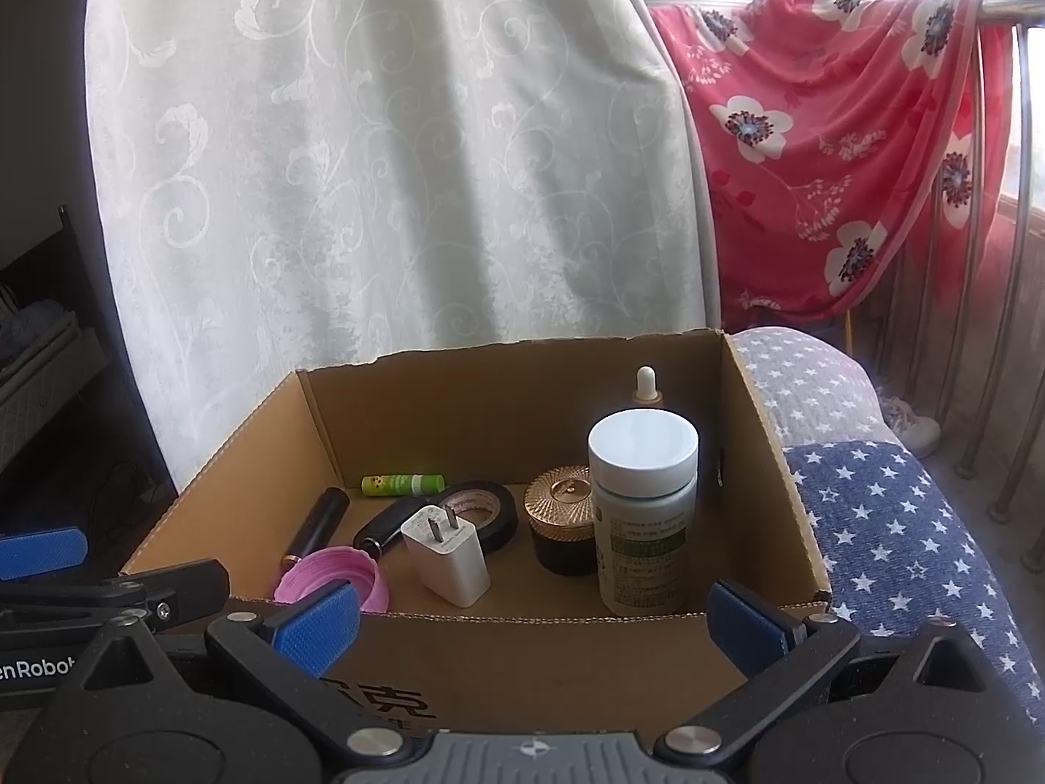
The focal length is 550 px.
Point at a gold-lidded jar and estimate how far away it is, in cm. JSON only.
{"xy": [557, 501], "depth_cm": 30.9}
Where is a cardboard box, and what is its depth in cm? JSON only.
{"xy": [537, 656], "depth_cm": 17.2}
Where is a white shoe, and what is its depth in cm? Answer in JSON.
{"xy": [918, 432], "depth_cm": 98.7}
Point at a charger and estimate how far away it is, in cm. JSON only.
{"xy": [444, 547], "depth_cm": 28.4}
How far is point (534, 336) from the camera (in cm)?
108.7
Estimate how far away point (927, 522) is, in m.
0.291
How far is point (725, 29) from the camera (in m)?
1.102
